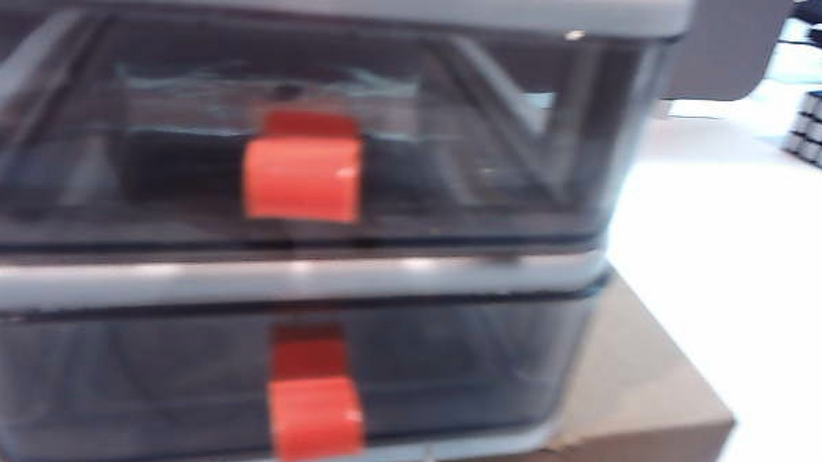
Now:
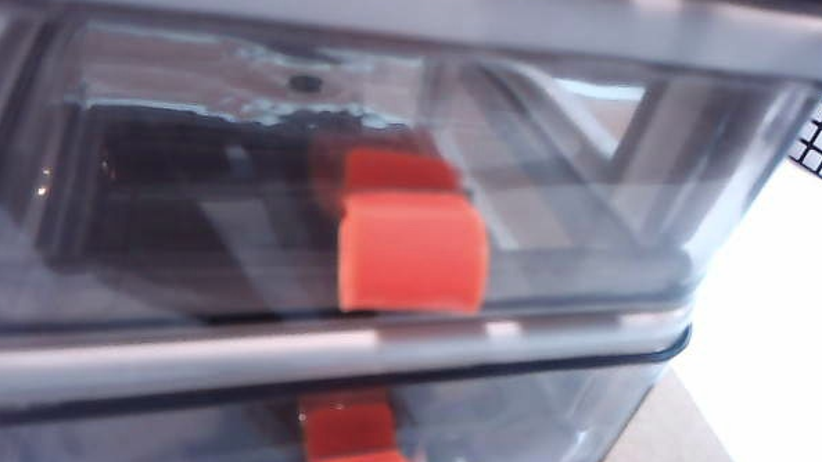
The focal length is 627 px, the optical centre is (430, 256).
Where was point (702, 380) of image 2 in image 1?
[706, 359]
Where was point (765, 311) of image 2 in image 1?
[768, 293]
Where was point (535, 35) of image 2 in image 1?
[453, 18]
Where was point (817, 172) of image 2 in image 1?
[815, 162]
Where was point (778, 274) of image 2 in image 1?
[780, 259]
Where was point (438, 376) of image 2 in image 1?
[420, 303]
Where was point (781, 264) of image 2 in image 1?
[783, 250]
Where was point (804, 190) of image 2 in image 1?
[805, 182]
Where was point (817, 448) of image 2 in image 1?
out of view
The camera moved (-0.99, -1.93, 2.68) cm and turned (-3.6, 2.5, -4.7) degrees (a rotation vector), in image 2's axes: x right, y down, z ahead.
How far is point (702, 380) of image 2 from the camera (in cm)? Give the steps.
Same point in image 1: (706, 359)
Lens distortion: small
Without the rotation = (706, 359) rotated by (3.6, -2.5, 4.7) degrees = (664, 338)
Parallax in y = 338 - 380 = -42 px
Pixels from centre = 338 - 256 = 82 px
Depth = (focal length * move down - pixels from centre * move ahead) / parallax = (627 * (-1.93) - 82 * 2.68) / (-42) = (-1210.11 - 219.76) / (-42) = -1429.87 / (-42) = 34.0 cm
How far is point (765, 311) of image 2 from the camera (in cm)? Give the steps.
Same point in image 1: (768, 293)
Lens distortion: small
Without the rotation = (768, 293) rotated by (3.6, -2.5, 4.7) degrees = (730, 279)
Parallax in x = 730 - 765 = -35 px
Pixels from centre = 730 - 430 = 300 px
Depth = (focal length * move right - pixels from centre * move ahead) / parallax = (627 * (-0.99) - 300 * 2.68) / (-35) = (-620.73 - 804) / (-35) = -1424.73 / (-35) = 40.7 cm
